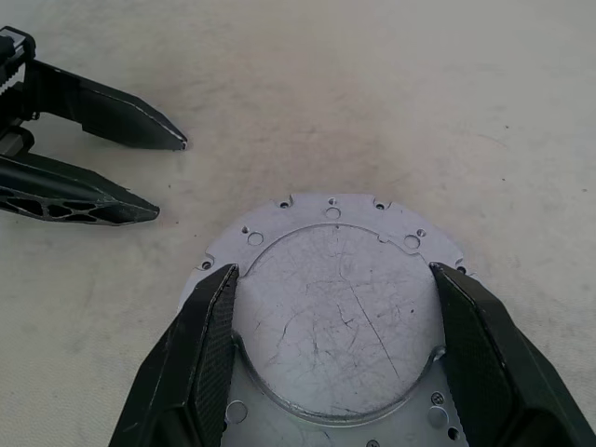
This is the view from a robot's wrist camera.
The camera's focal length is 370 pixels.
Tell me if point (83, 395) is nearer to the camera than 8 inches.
yes

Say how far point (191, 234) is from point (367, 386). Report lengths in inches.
3.9 inches

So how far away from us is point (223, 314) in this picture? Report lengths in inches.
3.6 inches

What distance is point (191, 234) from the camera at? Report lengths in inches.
6.2 inches

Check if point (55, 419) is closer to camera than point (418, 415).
no

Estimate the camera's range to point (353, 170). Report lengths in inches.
6.9 inches

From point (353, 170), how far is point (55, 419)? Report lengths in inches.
5.9 inches

